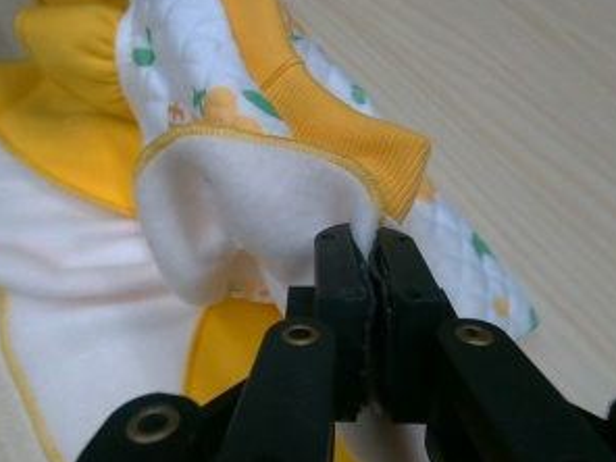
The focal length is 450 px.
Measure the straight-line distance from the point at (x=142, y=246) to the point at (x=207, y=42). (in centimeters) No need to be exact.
Just about 9 centimeters.
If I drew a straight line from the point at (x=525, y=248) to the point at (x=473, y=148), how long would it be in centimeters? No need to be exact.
I get 5 centimeters.
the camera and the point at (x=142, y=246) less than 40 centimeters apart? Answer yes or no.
Yes
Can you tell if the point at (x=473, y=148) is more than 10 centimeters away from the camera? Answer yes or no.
Yes
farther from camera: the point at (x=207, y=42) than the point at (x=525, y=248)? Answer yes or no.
No
